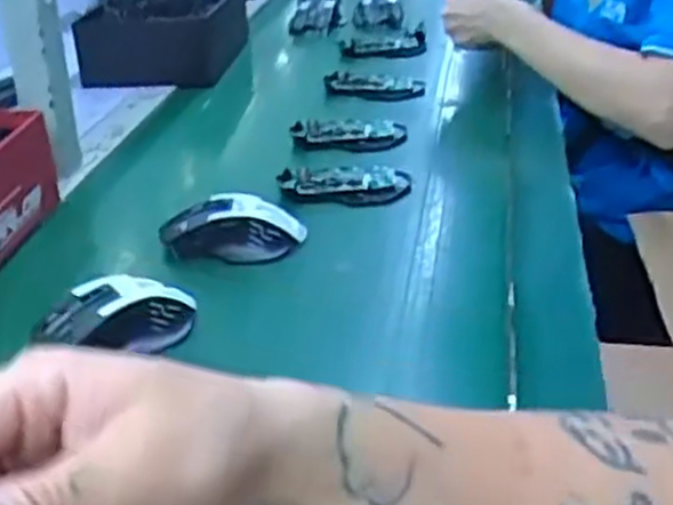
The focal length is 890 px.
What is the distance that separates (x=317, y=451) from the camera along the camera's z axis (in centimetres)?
29.4

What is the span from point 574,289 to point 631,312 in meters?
0.46

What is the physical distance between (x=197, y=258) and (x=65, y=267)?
0.37 meters

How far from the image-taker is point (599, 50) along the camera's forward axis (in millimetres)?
910

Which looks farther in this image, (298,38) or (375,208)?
(298,38)

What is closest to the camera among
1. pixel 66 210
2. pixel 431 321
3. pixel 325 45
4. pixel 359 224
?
pixel 431 321

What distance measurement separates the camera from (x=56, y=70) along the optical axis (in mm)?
796

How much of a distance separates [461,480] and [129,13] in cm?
94.1

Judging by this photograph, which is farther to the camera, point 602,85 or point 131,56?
point 131,56

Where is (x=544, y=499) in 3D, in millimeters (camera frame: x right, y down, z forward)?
(73, 89, 332)

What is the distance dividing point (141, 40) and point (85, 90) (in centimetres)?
9.6

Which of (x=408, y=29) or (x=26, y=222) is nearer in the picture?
(x=26, y=222)

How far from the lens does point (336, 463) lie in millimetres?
299

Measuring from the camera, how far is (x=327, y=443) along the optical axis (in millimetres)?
297

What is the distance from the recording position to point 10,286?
3.245 ft

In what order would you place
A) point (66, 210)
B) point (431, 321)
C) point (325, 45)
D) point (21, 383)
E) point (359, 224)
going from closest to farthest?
point (21, 383), point (431, 321), point (359, 224), point (66, 210), point (325, 45)

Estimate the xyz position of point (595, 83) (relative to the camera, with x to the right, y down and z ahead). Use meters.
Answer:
(0.245, -0.162, 0.879)

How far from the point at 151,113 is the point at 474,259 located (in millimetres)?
530

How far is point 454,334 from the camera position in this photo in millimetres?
674

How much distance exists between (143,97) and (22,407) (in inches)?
34.82

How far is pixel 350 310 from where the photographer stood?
671 millimetres

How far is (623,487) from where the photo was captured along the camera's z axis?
1.119 feet

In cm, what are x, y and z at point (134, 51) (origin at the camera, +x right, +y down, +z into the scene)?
(-25.8, -25.6, 110.3)
